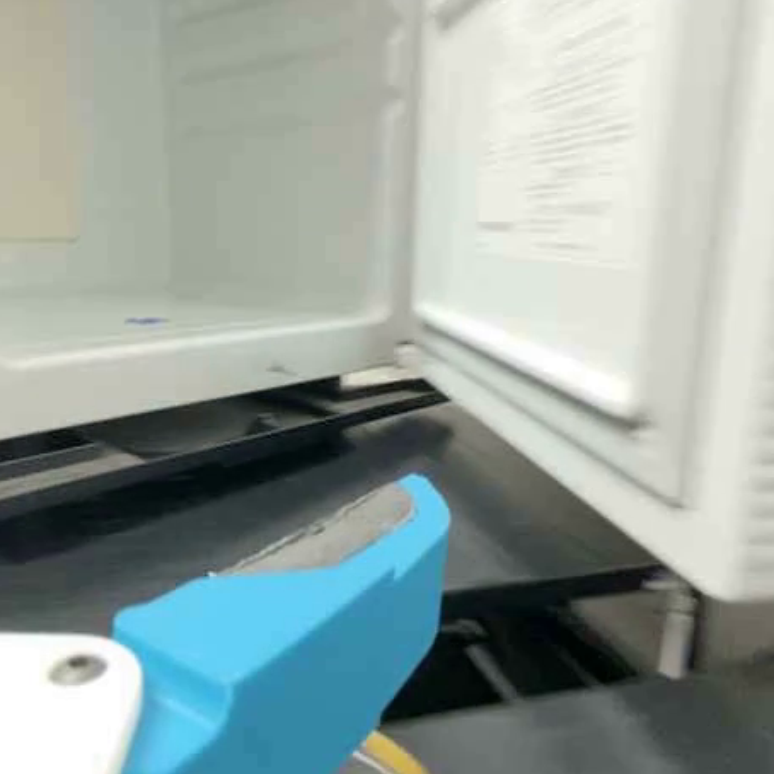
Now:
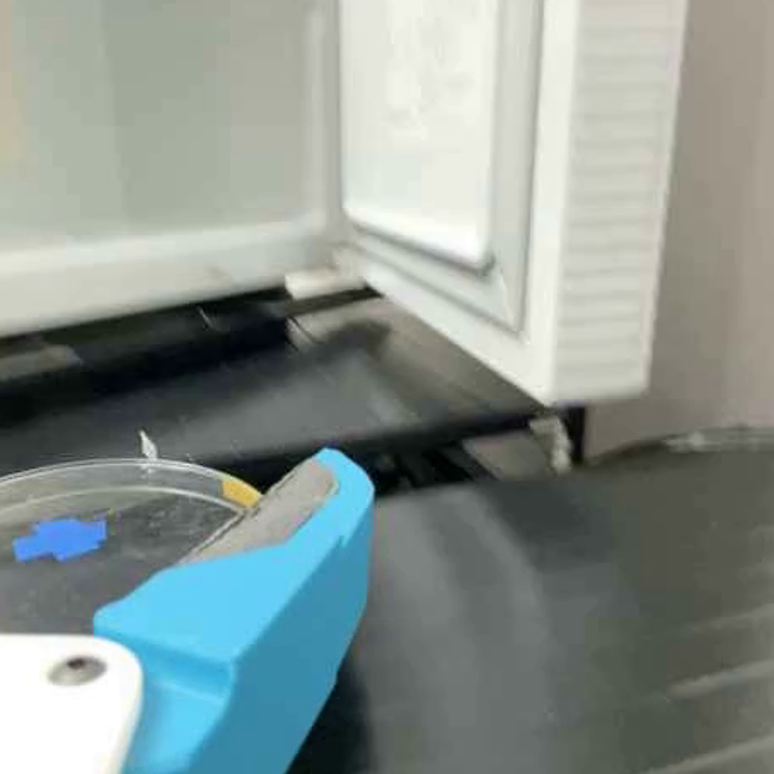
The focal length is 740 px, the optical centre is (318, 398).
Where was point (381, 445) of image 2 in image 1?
[474, 605]
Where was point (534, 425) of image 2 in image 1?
[650, 583]
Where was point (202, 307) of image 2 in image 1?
[260, 407]
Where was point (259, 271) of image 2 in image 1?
[320, 368]
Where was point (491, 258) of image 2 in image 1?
[643, 417]
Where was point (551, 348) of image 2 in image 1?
[735, 541]
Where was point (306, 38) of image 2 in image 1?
[384, 130]
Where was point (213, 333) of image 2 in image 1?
[272, 436]
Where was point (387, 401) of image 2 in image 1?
[474, 536]
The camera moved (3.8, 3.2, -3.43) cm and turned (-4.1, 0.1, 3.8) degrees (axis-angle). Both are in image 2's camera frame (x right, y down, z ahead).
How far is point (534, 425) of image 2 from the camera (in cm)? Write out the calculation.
In image 1: (650, 583)
Lens distortion: small
With the camera's turn undone = (650, 583) rotated by (4.1, -0.1, -3.8) degrees = (653, 506)
Shift in x = 653 - 534 = 119 px
Pixels from centre = 653 - 318 = 335 px
Depth = (focal length * move right - pixels from centre * move ahead) / shift = (740 * 3.8 - 335 * (-3.43)) / 119 = (2812 - (-1149.05)) / 119 = 3961.05 / 119 = 33.3 cm
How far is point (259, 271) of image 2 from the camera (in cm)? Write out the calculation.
In image 1: (320, 368)
Lens distortion: small
With the camera's turn undone = (320, 368) rotated by (4.1, -0.1, -3.8) degrees = (315, 315)
Shift in x = 315 - 259 = 56 px
Pixels from centre = 315 - 318 = -3 px
Depth = (focal length * move right - pixels from centre * move ahead) / shift = (740 * 3.8 - (-3) * (-3.43)) / 56 = (2812 - 10.29) / 56 = 2801.71 / 56 = 50.0 cm
